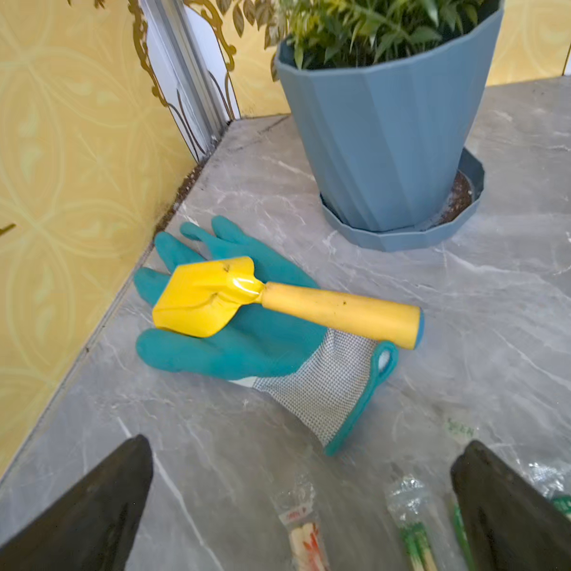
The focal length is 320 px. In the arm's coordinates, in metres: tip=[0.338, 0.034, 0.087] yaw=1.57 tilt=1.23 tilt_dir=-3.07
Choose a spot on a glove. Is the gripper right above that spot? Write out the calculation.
Glove: at (321, 369)
Spot straight below the gripper: (330, 512)
Gap right in the picture ≈ -0.001 m
Gap up in the picture ≈ 0.071 m
Picture right, in the arm's axes = (cos(yaw), sin(yaw)) = (cos(1.57), sin(1.57)) = (0.001, 1.000)
Picture up, in the arm's axes = (-sin(yaw), cos(yaw)) = (-1.000, 0.001)
Move = gap right × picture right + gap up × picture up = -0.001 × (0.001, 1.000) + 0.071 × (-1.000, 0.001) = (-0.071, -0.001) m
Goal = tip + move = (0.338, 0.034) + (-0.071, -0.001) = (0.267, 0.033) m
Length of the move = √((-0.071)² + (-0.001)²) = 0.071 m
Lined up (within 0.02 m)? 0.071 ≥ 0.02, so no
